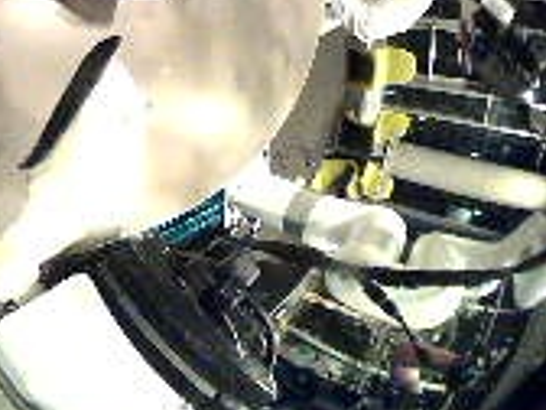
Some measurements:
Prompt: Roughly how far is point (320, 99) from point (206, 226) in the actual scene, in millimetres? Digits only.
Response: 2223

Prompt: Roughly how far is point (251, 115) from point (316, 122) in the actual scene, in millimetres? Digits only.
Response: 2263

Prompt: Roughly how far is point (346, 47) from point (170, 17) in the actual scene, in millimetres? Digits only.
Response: 3055

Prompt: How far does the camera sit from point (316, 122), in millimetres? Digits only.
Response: 2477

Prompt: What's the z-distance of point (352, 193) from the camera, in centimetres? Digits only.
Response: 309.4

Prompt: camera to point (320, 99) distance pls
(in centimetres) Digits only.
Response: 236.4

